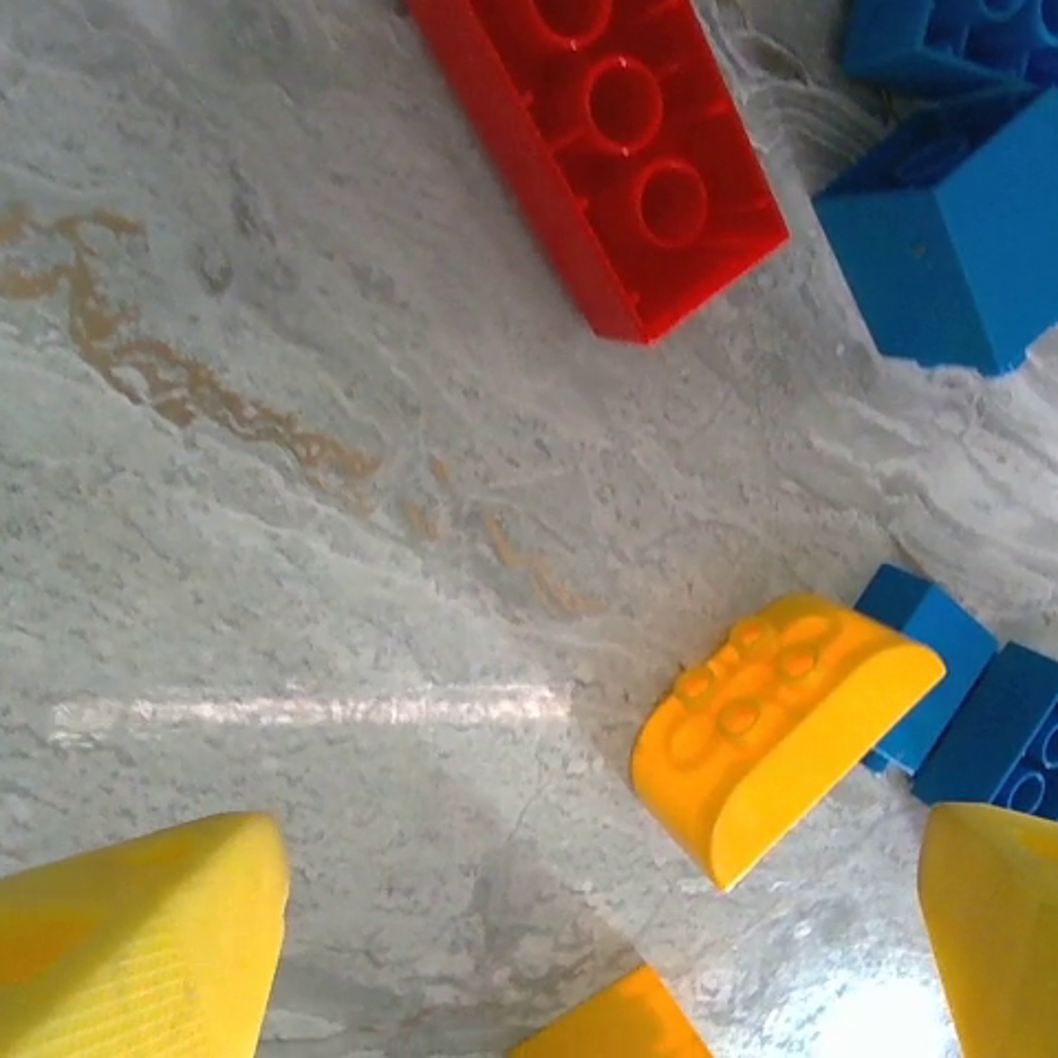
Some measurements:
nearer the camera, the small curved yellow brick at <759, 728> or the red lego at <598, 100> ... red lego
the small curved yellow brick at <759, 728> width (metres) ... 0.034
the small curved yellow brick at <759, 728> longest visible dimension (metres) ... 0.059
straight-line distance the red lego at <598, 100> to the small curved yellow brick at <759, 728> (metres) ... 0.111
